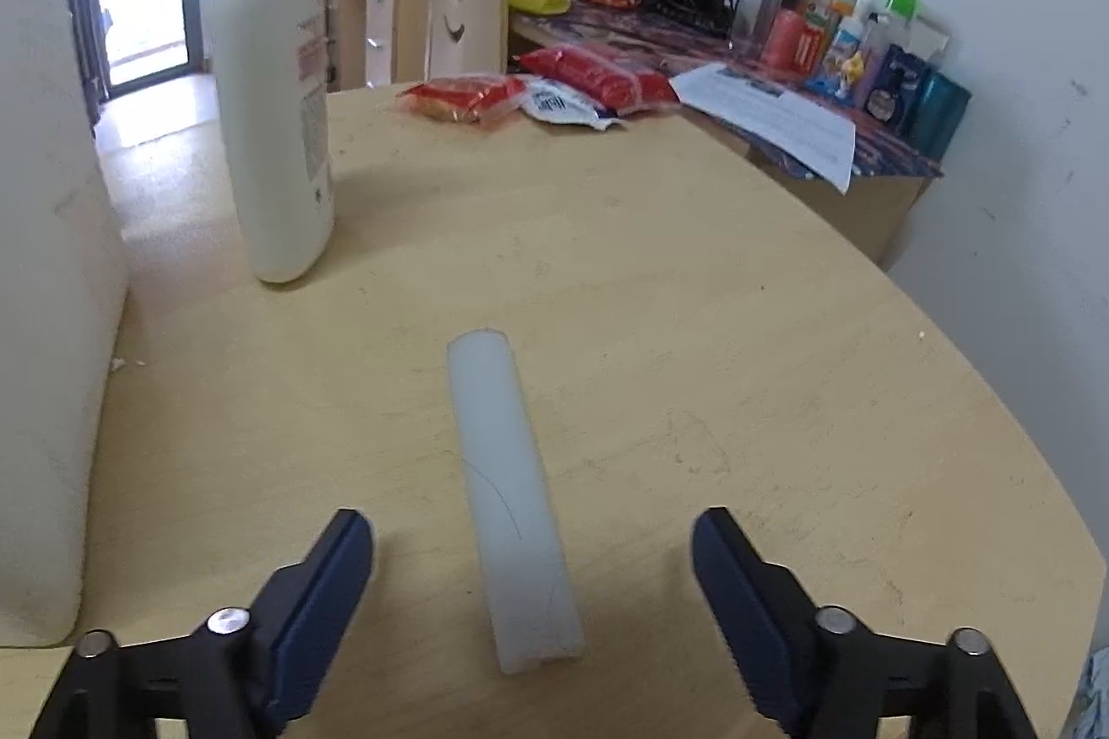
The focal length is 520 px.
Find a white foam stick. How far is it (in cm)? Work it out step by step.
Position in the image: (515, 507)
Edges: (469, 508), (548, 491)
Size in pixels = √((548 − 469)² + (508 − 491)²) = 81 px
Actual size ≈ 2.3 cm
Depth = focal length × actual size ÷ size in pixels = 520 × 2.3 ÷ 81 = 14.8 cm
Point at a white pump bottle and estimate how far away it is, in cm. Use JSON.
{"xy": [273, 94], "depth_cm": 13.9}
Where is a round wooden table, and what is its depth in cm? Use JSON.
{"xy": [695, 313], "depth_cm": 22.0}
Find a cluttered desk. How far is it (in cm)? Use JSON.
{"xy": [780, 75], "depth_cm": 66.2}
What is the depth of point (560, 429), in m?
0.170
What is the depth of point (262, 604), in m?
0.075
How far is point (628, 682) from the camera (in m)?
0.119
